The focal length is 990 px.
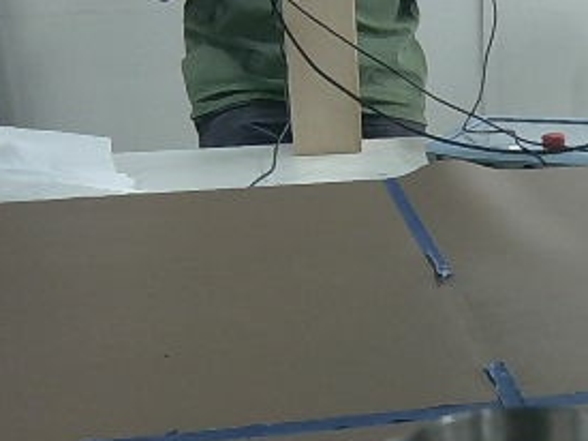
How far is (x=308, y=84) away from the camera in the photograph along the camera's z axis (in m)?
1.339

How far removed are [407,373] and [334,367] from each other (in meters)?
0.034

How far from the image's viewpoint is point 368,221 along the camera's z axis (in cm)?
66.0

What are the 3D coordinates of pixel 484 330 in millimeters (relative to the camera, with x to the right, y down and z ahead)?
(90, 53, 467)

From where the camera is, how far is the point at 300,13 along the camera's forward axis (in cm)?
132.1

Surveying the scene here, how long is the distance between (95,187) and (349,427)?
838mm

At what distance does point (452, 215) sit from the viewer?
2.172 feet

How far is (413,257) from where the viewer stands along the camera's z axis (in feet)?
1.915

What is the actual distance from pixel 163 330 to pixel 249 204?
233 millimetres

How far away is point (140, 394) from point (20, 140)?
0.818 metres

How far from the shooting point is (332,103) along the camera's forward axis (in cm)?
134.5

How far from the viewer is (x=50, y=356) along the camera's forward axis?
0.479 m

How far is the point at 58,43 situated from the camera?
254.6 centimetres

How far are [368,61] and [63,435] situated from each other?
4.305 feet

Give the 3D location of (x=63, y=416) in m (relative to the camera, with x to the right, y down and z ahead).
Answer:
(-0.093, 0.080, 0.417)

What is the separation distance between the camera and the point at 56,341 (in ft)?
1.627

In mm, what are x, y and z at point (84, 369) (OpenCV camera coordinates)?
(-93, 67, 462)
